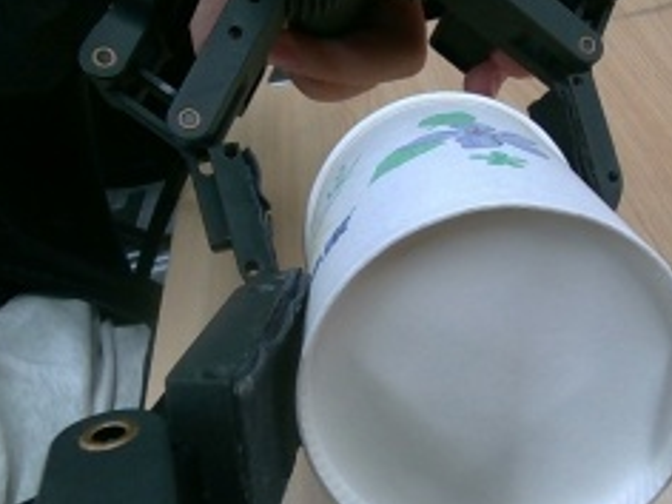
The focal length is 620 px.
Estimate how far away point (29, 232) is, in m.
0.418
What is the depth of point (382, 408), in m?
0.082
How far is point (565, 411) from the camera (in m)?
0.084
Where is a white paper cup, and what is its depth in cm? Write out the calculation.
Position in the image: (502, 388)
Edge pixels: (325, 480), (610, 214)
Size in the image = √((610 − 325)² + (480 − 214)²) = 390 px
Actual size ≈ 5.0 cm
Depth = focal length × actual size / size in the image = 620 × 5.0 / 390 = 7.9 cm
